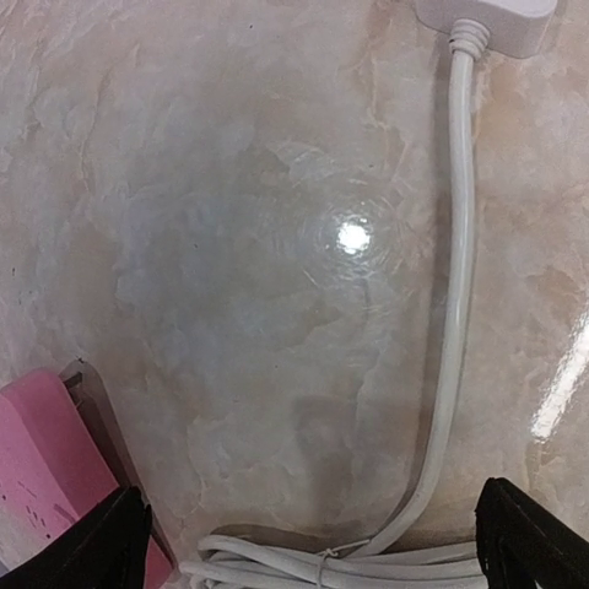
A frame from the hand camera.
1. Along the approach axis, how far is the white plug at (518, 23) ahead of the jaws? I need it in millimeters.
Around 70 mm.
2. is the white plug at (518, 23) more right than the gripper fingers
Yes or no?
Yes.
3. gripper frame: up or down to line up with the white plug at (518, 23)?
Up.
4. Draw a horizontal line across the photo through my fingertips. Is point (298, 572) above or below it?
Below.
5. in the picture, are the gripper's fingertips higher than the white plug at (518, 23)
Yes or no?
No.
